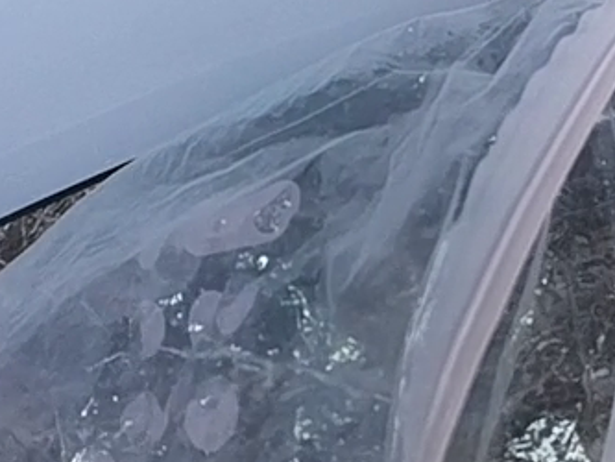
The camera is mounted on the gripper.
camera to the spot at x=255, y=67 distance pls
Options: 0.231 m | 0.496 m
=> 0.496 m
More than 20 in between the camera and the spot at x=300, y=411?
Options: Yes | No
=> No
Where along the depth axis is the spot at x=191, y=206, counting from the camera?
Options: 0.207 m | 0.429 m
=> 0.429 m
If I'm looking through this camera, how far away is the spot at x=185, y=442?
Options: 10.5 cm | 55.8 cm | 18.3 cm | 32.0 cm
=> 32.0 cm
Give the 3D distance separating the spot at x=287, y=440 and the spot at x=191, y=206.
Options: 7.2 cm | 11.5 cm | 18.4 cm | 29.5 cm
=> 18.4 cm
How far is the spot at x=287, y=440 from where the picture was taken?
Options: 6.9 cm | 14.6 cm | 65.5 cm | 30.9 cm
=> 30.9 cm
